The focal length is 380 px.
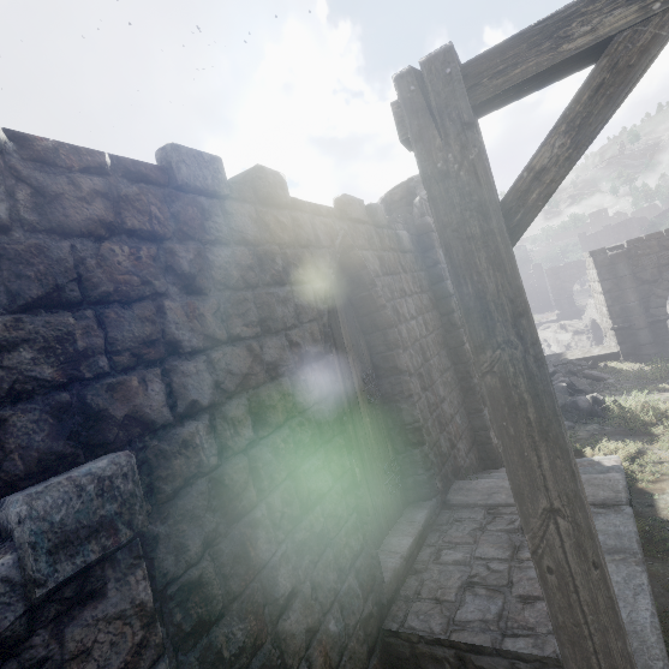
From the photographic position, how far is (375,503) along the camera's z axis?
5189 millimetres

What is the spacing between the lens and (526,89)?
170cm

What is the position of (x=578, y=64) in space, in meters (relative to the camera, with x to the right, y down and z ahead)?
(1.01, -1.13, 1.61)

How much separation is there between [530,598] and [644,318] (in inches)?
741

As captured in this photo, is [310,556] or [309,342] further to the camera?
[309,342]

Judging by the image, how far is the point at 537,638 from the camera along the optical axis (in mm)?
3606

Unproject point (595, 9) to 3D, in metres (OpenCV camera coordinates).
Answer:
(0.99, -1.24, 1.47)

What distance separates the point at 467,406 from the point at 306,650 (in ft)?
20.3

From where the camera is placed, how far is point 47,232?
6.58ft

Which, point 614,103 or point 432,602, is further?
point 432,602

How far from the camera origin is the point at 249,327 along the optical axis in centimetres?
327

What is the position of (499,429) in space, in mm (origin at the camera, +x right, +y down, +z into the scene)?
(761, 438, 1833)

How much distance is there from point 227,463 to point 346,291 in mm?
3366

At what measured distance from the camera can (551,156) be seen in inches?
63.6

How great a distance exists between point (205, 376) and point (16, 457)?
1210mm

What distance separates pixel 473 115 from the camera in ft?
5.53

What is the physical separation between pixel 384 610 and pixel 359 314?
3.64 metres

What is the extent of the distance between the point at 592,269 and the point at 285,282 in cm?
2055

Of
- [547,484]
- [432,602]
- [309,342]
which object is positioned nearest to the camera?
[547,484]

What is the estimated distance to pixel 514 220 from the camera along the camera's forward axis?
1.71 metres

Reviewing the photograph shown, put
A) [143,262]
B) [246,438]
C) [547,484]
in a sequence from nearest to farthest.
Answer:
[547,484] → [143,262] → [246,438]

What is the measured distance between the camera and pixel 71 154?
7.21 feet
